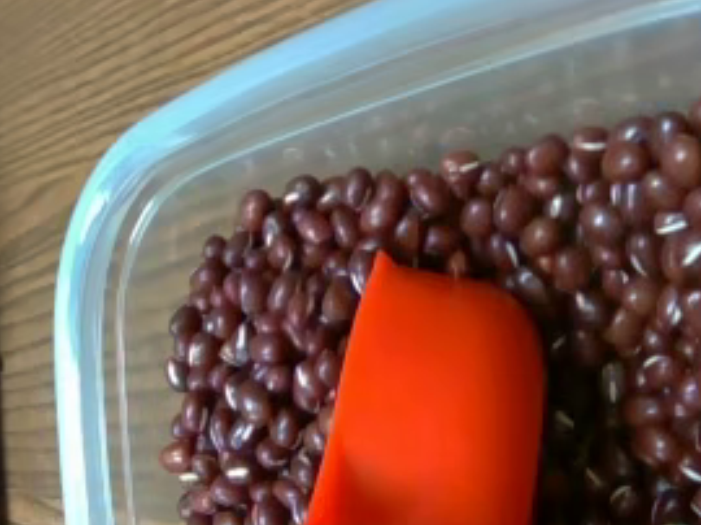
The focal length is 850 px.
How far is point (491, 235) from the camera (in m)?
0.140
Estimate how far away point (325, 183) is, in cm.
15.3
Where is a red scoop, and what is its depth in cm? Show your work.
Pixel: (424, 487)
Endpoints: (330, 438), (534, 490)
Size in the image = sqrt((534 - 330)^2 + (490 - 438)^2) = 211 px
Actual size ≈ 3.2 cm
Depth = focal length * actual size / size in the image = 850 * 3.2 / 211 = 12.9 cm
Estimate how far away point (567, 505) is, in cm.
13.6
